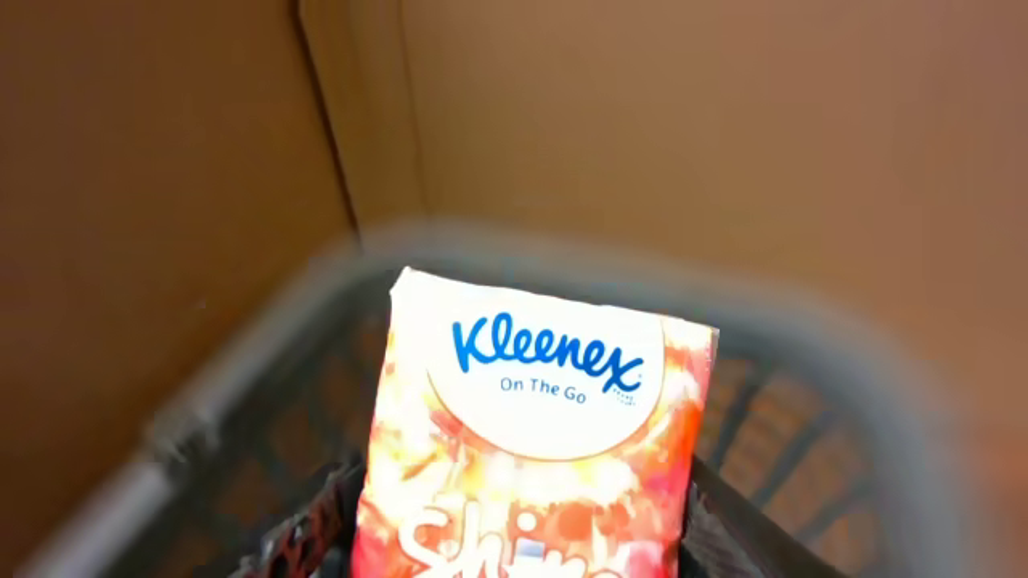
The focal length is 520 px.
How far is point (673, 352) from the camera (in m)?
0.08
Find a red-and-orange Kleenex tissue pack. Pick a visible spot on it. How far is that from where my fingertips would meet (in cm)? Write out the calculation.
Where the fingertips would meet: at (509, 474), depth ≈ 9.5 cm
Red-and-orange Kleenex tissue pack: at (538, 434), depth ≈ 7.7 cm
Ahead = object depth - fingertip depth = 7.7 - 9.5 = -1.8 cm
Right of the fingertips ≈ 0.4 cm
Down from the fingertips ≈ -1.2 cm
Straight-line distance = √(ahead² + right² + down²) = √((-1.8)² + 0.4² + (-1.2)²) = 2.2 cm
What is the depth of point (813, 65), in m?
0.37
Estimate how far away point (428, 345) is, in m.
0.08
